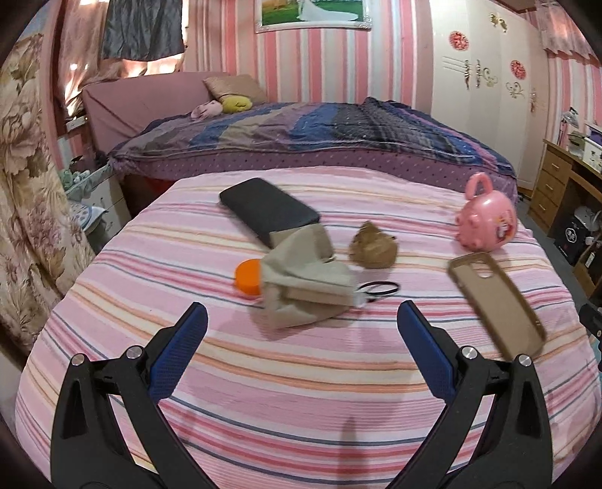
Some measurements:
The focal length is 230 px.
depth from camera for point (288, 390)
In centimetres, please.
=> Approx. 13.6 centimetres
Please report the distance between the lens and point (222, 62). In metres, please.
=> Approx. 2.181 metres
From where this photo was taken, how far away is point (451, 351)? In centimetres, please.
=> Approx. 6.5 centimetres
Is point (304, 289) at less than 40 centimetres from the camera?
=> Yes
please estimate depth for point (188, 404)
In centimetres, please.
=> Approx. 12.0 centimetres
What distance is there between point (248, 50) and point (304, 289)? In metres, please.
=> Approx. 3.055 metres
